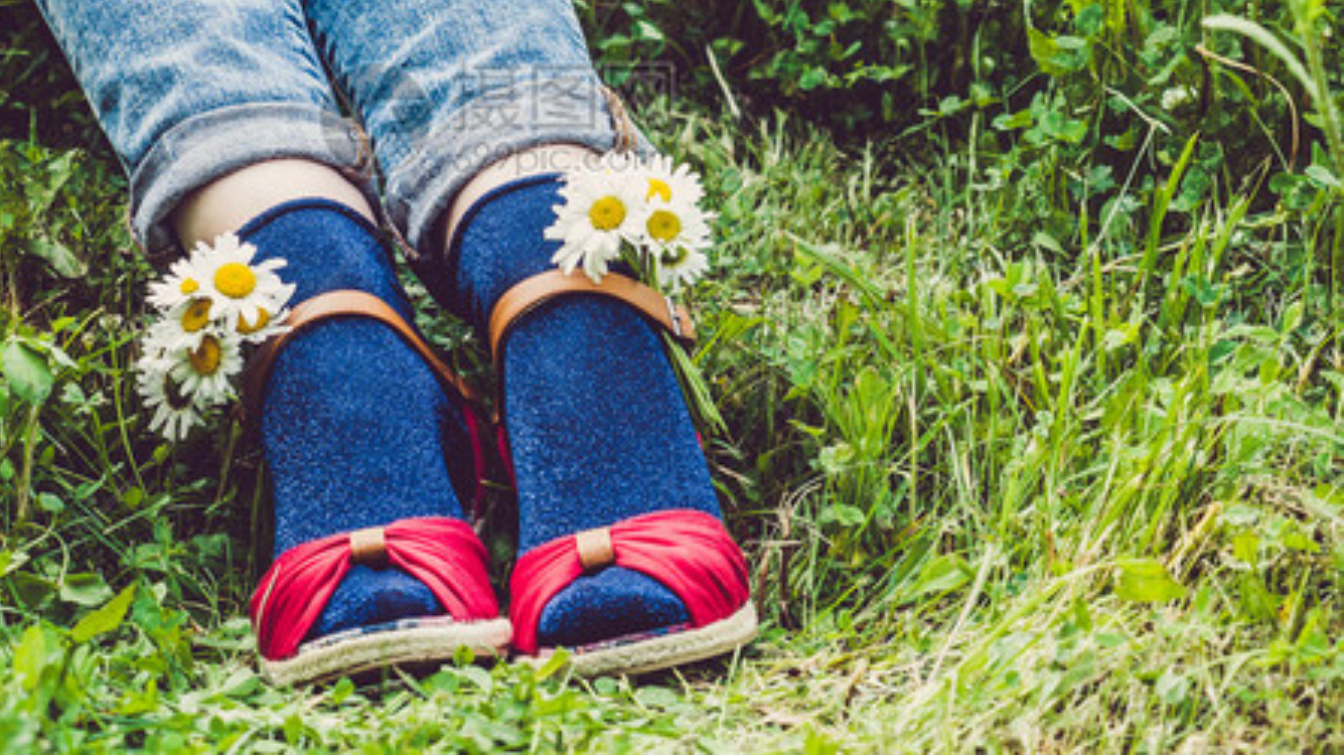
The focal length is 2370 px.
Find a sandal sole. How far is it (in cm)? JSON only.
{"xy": [388, 650], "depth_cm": 89.5}
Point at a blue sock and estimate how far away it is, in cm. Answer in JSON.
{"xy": [581, 412], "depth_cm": 94.9}
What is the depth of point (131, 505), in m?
0.98
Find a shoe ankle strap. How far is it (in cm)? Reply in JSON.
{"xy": [345, 309], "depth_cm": 96.1}
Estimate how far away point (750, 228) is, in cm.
114.7
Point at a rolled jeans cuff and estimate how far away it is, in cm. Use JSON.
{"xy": [496, 143], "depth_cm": 98.6}
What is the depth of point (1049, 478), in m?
0.95
